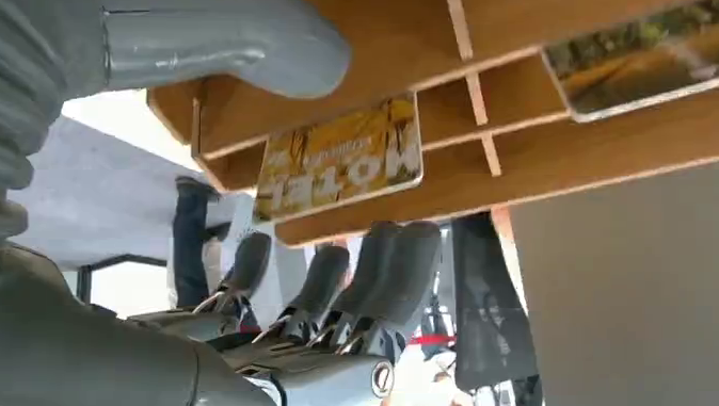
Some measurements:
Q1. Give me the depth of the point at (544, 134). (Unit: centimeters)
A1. 17.5 cm

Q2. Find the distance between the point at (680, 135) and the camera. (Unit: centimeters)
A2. 15.6 cm

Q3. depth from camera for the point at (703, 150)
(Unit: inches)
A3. 5.9 in

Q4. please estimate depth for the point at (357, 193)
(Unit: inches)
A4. 5.0 in

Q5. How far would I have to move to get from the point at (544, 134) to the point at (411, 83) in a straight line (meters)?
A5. 0.067 m

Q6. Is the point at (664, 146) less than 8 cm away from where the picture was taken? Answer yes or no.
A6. no

